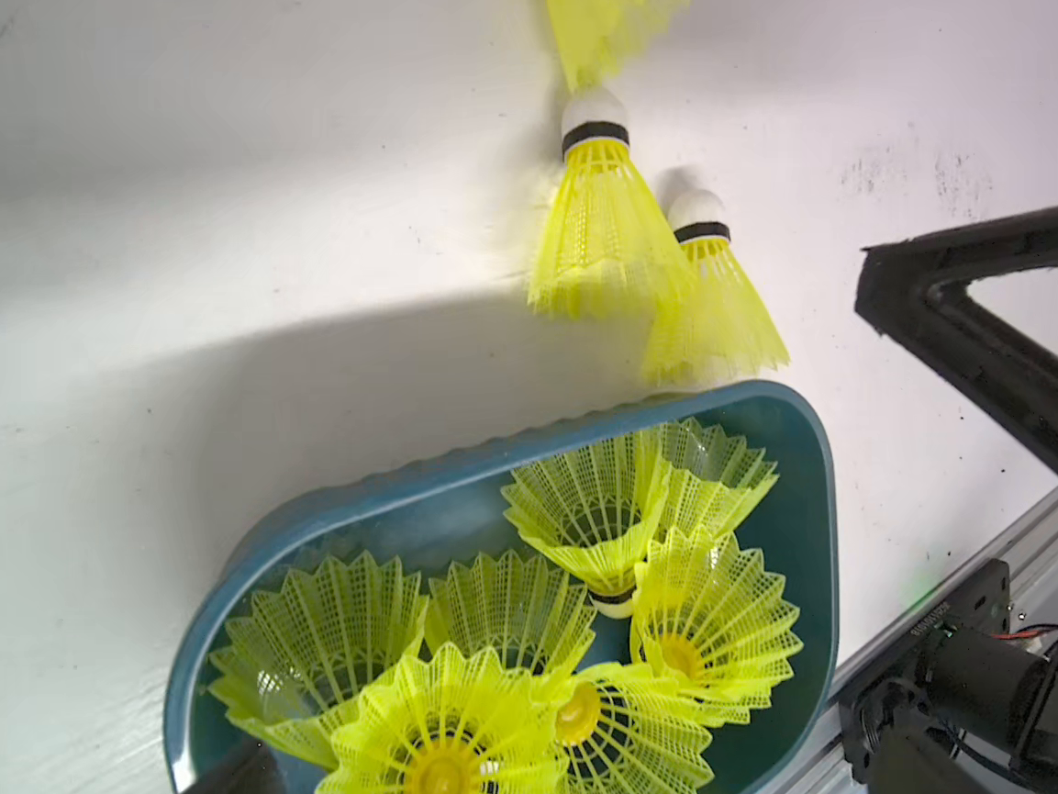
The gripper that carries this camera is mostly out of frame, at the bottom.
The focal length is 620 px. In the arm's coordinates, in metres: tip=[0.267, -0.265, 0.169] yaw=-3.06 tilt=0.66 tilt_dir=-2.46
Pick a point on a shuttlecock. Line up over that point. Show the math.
Shuttlecock: pixel (714, 334)
Where the gripper would land: (360, 524)
Offset right in the picture ≈ 0.132 m
Offset up in the picture ≈ 0.062 m
Picture right, in the arm's axes = (cos(yaw), sin(yaw)) = (cos(-3.06), sin(-3.06)) = (-0.997, -0.082)
Picture up, in the arm's axes = (-sin(yaw), cos(yaw)) = (0.082, -0.997)
Move = offset right * picture right + offset up * picture up = 0.132 * (-0.997, -0.082) + 0.062 * (0.082, -0.997) = (-0.127, -0.073) m
Target = tip + move = (0.267, -0.265) + (-0.127, -0.073) = (0.140, -0.338) m
Distance to move = sqrt((-0.127)^2 + (-0.073)^2) = 0.146 m
Lined up already (within 0.02 m)? 0.146 >= 0.02, so no
